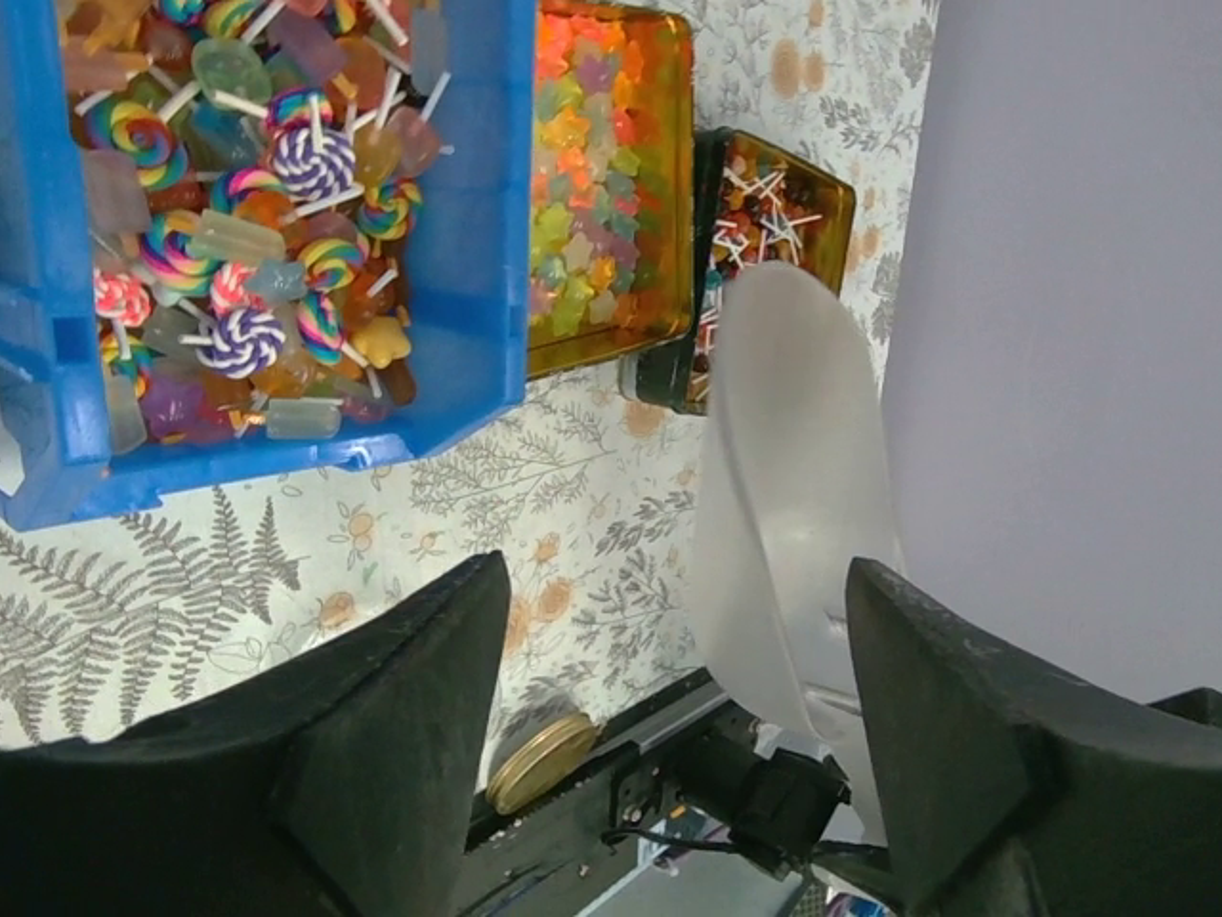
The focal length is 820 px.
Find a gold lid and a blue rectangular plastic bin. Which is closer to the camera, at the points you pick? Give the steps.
Gold lid: at (539, 765), depth ~ 53.1 cm
Blue rectangular plastic bin: at (18, 304), depth ~ 19.8 cm
Comparison: 19.8 < 53.1
Answer: blue rectangular plastic bin
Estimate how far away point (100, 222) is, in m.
0.245
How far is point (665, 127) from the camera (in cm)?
45.6
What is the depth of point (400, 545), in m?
0.426
